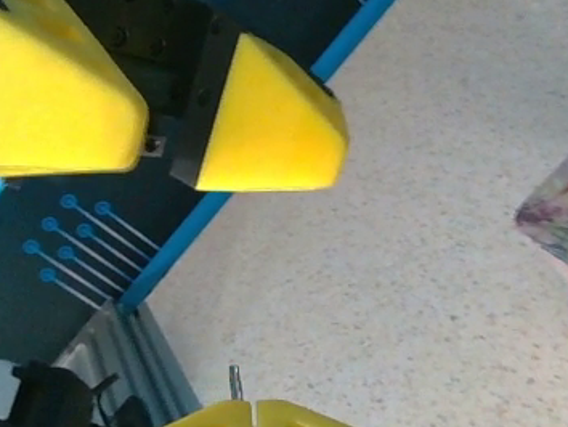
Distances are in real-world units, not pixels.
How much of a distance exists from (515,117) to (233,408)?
0.47 metres

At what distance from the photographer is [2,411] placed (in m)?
0.45

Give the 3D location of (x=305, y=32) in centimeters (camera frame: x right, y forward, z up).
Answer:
(2.8, 83.2, 24.0)

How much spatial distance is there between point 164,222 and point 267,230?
0.22 meters

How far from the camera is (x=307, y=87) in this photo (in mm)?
205

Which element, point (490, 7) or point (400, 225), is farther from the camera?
point (490, 7)

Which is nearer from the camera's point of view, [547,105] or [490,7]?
[547,105]

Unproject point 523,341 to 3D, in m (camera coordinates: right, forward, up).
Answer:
(0.144, 0.388, -0.077)

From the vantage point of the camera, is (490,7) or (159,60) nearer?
(159,60)

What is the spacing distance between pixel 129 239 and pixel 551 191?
1.956 ft

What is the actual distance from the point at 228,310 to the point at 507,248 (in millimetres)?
288

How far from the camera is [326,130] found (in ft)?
0.62

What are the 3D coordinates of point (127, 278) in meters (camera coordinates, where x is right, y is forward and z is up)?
(-0.209, 0.830, -0.086)

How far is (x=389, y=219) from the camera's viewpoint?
540mm

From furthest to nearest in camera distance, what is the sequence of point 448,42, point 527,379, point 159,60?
point 448,42
point 527,379
point 159,60

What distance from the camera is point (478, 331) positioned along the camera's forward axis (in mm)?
413

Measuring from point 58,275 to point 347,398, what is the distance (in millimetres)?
474

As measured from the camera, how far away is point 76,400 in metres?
0.49

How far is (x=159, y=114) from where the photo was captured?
227 mm

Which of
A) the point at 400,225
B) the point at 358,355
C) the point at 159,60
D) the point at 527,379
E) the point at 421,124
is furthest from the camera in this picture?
the point at 421,124

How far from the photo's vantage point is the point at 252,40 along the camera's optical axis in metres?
0.21

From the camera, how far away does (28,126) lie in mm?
122

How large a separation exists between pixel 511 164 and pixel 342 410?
0.22m
